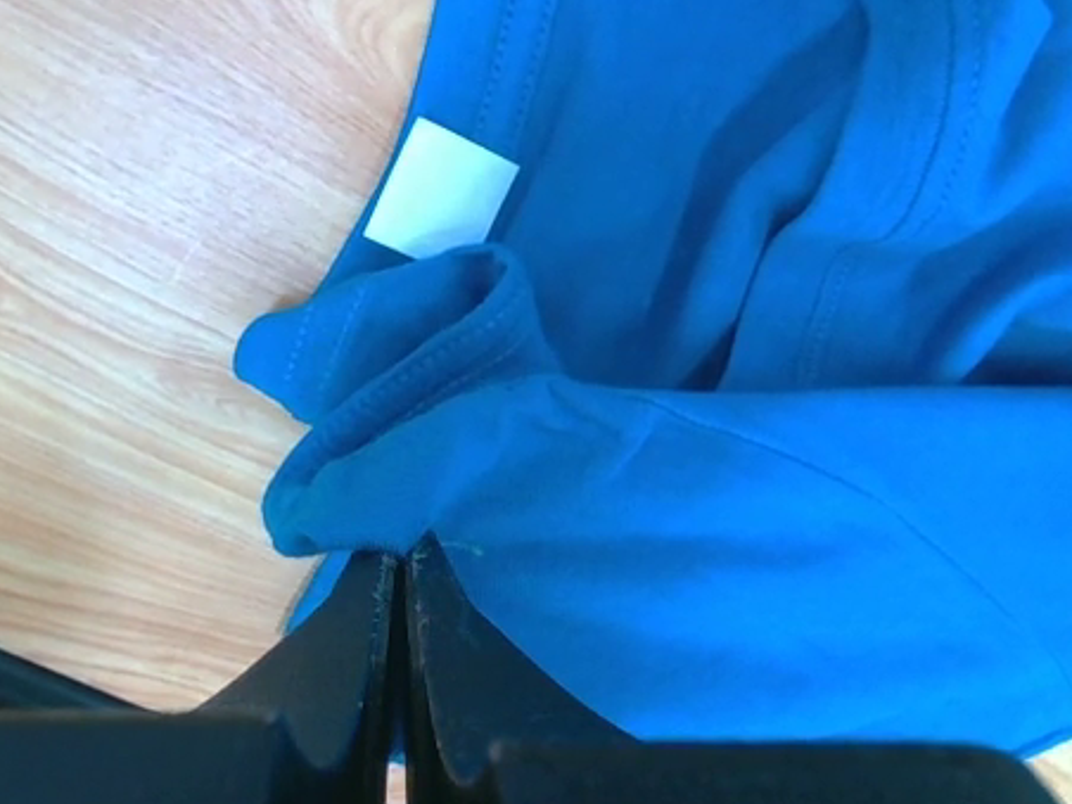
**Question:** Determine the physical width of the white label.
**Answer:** 0.022 meters

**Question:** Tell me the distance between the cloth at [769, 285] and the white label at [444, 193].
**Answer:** 0.069 meters

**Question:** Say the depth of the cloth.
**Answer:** 0.188 meters

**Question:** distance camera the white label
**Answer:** 0.185 meters

